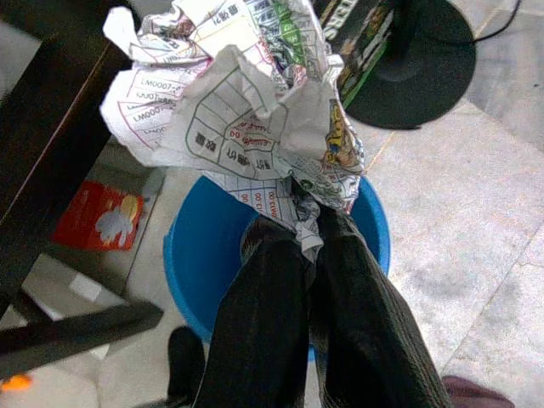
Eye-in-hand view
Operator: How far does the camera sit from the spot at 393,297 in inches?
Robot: about 2.5 inches
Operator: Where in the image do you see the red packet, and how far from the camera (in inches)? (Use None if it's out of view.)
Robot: 106,217, 25.0 inches
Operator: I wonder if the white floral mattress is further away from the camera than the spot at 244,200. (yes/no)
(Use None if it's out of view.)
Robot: None
